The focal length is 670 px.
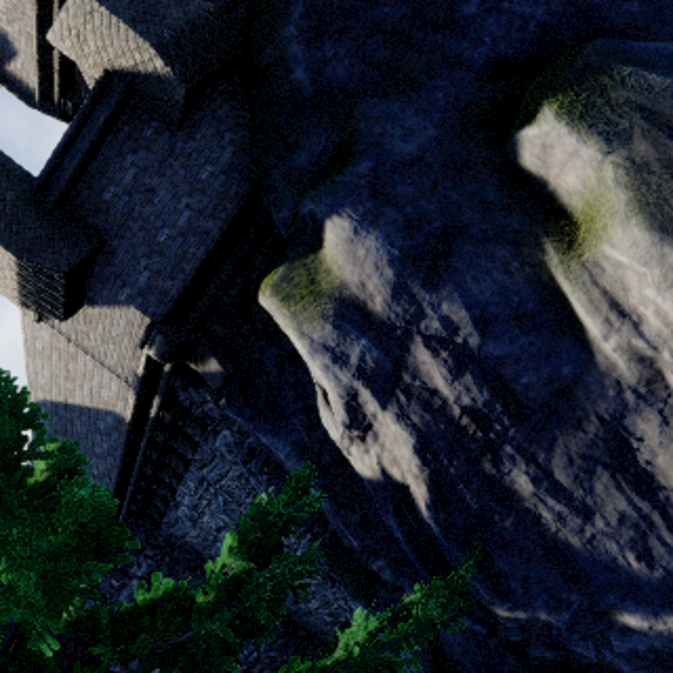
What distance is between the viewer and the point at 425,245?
24.8 feet

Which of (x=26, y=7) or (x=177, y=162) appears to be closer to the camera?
(x=177, y=162)

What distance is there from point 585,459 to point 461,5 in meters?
5.66

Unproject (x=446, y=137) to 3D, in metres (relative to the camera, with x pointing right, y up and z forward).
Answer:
(1.28, 2.20, 7.87)

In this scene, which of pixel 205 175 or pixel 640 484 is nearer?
pixel 640 484

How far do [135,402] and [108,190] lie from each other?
3.92m

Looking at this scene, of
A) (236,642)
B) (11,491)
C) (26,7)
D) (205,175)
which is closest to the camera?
(236,642)

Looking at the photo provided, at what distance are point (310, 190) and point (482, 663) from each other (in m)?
6.60

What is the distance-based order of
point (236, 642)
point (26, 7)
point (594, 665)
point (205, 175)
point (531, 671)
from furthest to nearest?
point (26, 7) → point (205, 175) → point (531, 671) → point (594, 665) → point (236, 642)

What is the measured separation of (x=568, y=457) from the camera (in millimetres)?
6578

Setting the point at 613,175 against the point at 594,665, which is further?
the point at 594,665

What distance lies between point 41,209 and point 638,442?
339 inches

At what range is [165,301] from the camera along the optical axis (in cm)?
1033

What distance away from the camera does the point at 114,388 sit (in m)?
12.5

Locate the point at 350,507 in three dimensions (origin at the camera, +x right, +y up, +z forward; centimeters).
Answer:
(22, -252, 953)

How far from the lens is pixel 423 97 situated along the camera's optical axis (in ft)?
26.9

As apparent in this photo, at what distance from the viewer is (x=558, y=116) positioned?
6577mm

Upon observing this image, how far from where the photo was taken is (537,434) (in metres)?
6.77

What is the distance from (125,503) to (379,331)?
39.6 feet

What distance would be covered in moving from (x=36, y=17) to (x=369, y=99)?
27.5ft

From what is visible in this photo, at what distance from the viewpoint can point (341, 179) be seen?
821cm

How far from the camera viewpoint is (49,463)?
7427mm

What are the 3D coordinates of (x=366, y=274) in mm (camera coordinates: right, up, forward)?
(375, 674, 7905)
